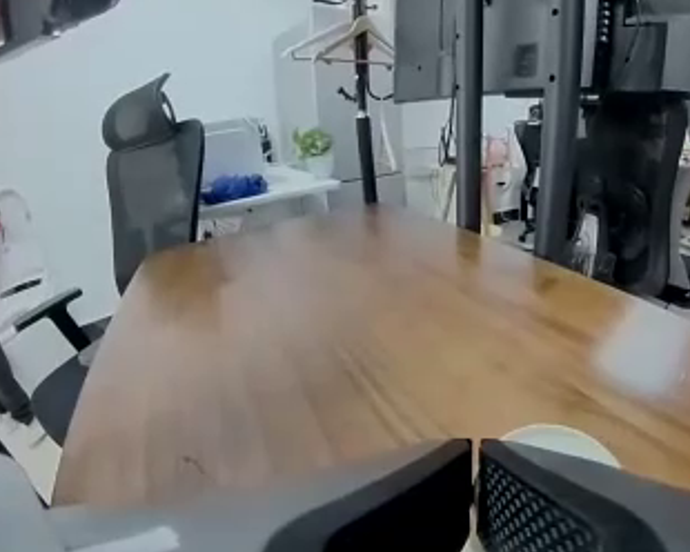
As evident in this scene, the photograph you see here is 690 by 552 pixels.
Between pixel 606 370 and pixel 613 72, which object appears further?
pixel 613 72

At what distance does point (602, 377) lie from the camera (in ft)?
0.640

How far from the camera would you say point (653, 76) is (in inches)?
10.50

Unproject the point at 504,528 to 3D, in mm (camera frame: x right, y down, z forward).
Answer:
(41, 77, 77)

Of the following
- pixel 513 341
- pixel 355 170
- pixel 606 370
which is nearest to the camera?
pixel 606 370

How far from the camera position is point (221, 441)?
0.782 ft

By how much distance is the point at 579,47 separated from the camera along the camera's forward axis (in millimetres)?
300

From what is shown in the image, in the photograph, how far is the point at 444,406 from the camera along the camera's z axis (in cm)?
22.1

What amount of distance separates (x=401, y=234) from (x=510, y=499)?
0.536 m

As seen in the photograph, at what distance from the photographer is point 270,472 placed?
20.5cm

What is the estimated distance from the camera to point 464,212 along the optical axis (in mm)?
577

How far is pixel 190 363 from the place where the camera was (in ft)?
1.110

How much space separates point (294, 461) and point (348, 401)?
59 mm

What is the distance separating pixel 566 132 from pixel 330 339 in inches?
14.92

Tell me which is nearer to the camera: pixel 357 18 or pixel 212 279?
pixel 212 279

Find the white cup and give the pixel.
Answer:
(553,439)

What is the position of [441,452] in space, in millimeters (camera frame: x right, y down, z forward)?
(26, 54, 92)

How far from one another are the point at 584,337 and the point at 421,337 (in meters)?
0.153
